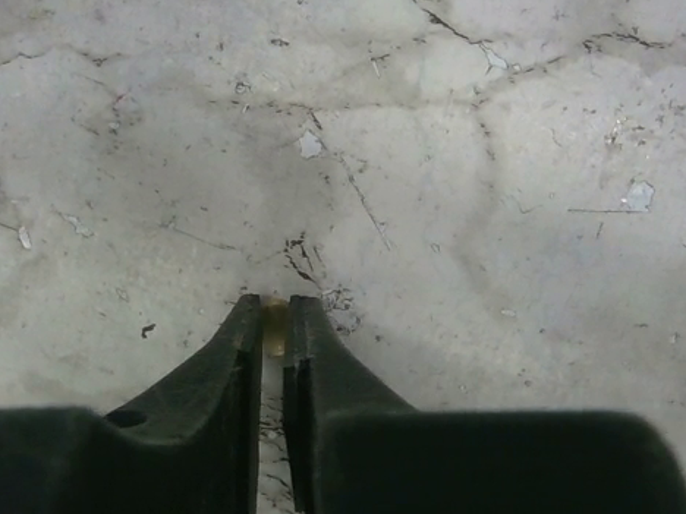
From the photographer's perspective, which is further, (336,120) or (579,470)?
(336,120)

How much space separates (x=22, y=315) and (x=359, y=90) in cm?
11.1

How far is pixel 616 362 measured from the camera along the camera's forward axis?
5.98 inches

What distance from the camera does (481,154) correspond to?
14.6cm

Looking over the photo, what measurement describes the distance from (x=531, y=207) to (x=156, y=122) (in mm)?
99

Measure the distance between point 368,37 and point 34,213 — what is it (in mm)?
101

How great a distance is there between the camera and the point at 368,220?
149 mm

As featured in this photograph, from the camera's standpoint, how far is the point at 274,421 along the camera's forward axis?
111 mm

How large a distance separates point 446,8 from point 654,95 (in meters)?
0.055

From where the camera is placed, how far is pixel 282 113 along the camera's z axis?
14.6 centimetres

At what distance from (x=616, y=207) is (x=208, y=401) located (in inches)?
4.45

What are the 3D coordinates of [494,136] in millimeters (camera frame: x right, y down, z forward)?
(38, -30, 145)

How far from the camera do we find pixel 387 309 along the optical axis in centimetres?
15.2

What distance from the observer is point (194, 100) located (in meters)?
0.146

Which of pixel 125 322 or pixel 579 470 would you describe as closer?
pixel 579 470

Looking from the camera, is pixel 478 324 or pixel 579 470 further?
pixel 478 324

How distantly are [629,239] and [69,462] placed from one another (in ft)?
0.476

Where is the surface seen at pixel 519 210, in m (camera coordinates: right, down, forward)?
(0.044, -0.012, 0.147)

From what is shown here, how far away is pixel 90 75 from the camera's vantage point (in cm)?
14.6

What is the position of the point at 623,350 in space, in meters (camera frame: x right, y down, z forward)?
(0.071, 0.024, 0.152)

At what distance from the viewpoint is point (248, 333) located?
11.4cm
